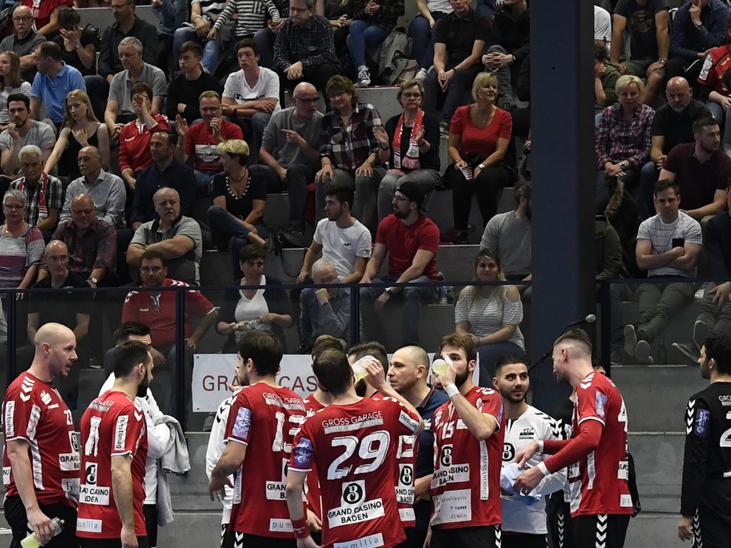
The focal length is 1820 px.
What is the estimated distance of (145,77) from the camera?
20.6 metres

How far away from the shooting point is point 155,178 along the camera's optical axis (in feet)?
61.9

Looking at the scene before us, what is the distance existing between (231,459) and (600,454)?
2.37m

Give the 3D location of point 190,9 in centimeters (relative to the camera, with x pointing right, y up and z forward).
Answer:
(-207, 314, 2175)

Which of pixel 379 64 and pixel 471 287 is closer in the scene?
pixel 471 287

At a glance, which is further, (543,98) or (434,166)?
(434,166)

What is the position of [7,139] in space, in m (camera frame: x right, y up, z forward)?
(-3.93, 1.48, 20.23)

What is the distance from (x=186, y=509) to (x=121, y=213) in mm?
3616

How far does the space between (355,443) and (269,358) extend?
86cm

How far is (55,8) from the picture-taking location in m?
22.4

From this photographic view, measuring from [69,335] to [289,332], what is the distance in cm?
556

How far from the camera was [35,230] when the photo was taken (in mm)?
18893

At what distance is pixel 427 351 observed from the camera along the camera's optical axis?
1595 cm

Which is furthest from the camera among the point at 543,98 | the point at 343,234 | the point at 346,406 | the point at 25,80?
the point at 25,80

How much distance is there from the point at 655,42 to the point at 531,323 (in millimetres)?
5401

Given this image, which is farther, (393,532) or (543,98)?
(543,98)

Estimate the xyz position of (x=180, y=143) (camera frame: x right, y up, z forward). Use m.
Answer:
(-1.99, 1.41, 19.76)

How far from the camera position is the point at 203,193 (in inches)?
754

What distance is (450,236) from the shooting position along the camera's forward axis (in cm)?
1838

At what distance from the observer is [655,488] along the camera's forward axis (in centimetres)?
1573

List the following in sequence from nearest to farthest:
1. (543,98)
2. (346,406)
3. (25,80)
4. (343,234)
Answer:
(346,406) → (543,98) → (343,234) → (25,80)

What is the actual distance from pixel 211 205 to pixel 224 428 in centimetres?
793

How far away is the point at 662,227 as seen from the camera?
16505 mm
